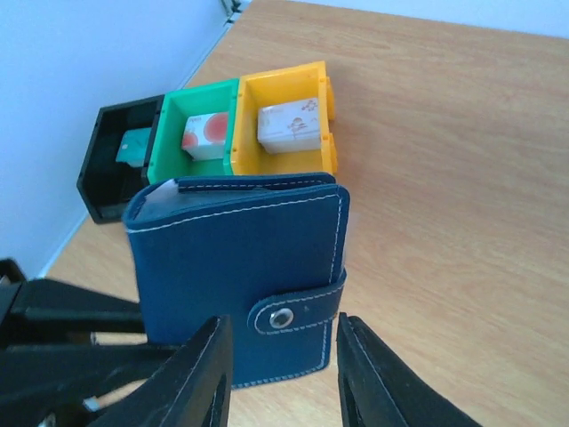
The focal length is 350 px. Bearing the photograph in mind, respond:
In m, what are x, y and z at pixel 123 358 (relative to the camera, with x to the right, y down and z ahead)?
(-0.059, 0.054, 0.128)

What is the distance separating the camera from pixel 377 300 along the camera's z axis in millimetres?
386

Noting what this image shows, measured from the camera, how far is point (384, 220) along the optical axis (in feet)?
1.380

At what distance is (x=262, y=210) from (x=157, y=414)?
0.228 feet

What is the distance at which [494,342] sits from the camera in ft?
1.107

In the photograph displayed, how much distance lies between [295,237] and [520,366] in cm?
32.8

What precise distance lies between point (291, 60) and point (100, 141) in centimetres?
33.1

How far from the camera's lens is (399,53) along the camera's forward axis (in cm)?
51.7

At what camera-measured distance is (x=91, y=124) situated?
1.929 ft

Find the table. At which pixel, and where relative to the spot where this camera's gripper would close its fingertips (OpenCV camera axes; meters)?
(444,133), offset (0.207, -0.132, 0.347)

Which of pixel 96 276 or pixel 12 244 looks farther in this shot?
pixel 12 244

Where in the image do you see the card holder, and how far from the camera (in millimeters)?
[240, 258], 120 millimeters

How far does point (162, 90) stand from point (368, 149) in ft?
1.416

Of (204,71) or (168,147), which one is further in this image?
(204,71)

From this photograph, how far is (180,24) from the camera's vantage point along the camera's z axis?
651mm

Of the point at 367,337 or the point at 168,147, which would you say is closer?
the point at 367,337

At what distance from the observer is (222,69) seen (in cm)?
62.1

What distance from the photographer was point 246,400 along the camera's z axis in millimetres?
384

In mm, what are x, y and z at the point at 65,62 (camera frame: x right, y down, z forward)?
(-326, -223, 521)
